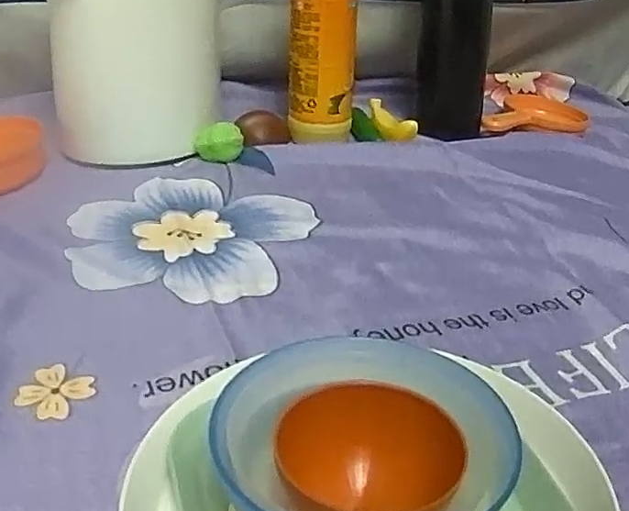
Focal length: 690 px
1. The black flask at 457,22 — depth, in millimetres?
Somewhere near 573 millimetres.
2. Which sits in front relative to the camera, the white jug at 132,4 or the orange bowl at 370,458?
The orange bowl is nearer the lens.
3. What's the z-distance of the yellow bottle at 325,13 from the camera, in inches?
Its depth is about 20.6 inches.
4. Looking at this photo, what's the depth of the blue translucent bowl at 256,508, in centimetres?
Roughly 19.0 centimetres from the viewpoint.
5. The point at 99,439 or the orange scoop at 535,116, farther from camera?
That's the orange scoop at 535,116.
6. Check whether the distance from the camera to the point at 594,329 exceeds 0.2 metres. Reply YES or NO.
YES
